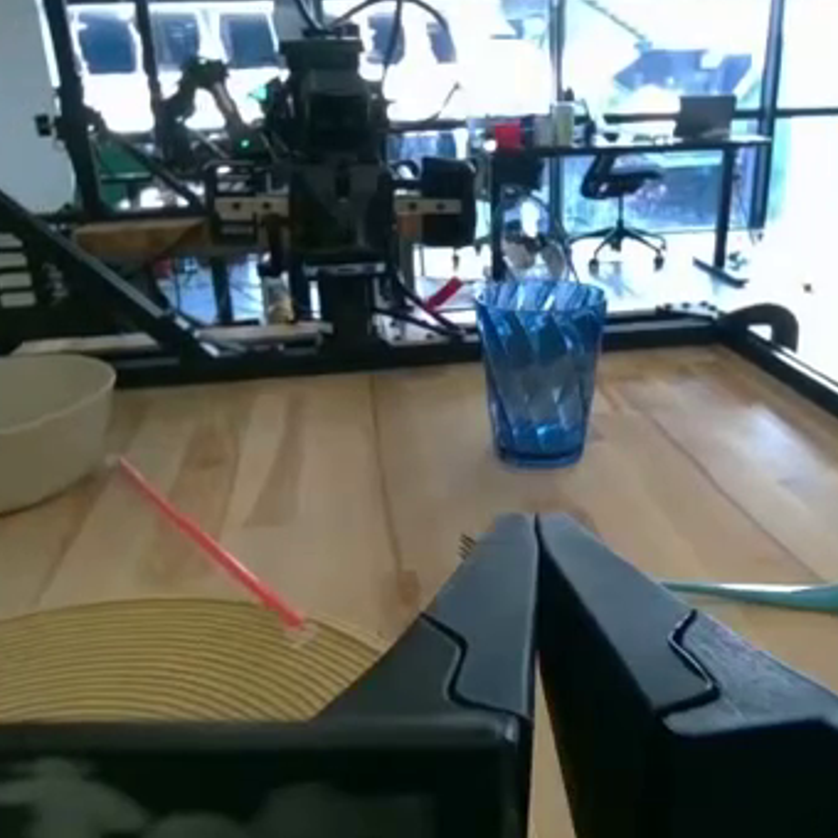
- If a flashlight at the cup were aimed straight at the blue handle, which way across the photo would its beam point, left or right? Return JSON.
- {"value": "right"}
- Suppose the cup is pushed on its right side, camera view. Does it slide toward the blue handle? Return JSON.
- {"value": "no"}
